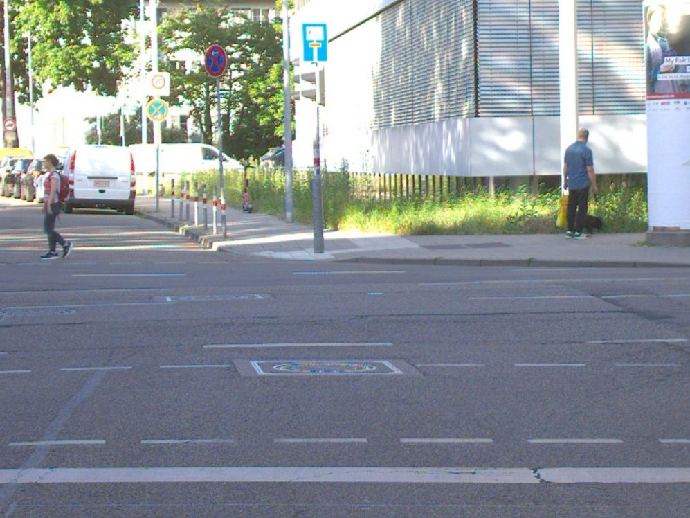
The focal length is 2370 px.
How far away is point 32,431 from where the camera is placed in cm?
1341

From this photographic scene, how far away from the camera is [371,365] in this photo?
17.1 metres

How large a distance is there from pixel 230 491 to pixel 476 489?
118cm

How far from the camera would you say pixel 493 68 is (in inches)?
1865

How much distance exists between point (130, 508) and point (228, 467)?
131 cm

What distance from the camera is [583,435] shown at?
1310 cm

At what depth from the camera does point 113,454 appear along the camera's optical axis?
12277 mm

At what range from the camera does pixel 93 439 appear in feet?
43.0

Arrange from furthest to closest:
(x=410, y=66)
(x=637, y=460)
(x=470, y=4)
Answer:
1. (x=410, y=66)
2. (x=470, y=4)
3. (x=637, y=460)

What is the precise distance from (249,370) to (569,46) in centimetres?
3122

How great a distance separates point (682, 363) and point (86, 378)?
14.3 feet

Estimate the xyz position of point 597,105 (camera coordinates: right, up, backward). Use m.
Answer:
(4.60, 2.77, -43.11)

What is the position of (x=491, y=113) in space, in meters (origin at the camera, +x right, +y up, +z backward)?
(2.94, 2.89, -47.43)

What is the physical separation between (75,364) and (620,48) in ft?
102

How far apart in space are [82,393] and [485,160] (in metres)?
33.2

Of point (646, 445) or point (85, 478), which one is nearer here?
point (85, 478)

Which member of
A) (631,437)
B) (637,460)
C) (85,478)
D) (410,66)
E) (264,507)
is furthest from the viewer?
(410,66)

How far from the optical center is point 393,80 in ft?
215

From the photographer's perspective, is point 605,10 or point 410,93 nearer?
point 605,10

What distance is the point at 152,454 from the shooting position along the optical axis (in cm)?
1229

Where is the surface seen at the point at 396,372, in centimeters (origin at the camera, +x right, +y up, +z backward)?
(36, -79, -1647)

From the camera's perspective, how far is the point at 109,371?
16.7 m
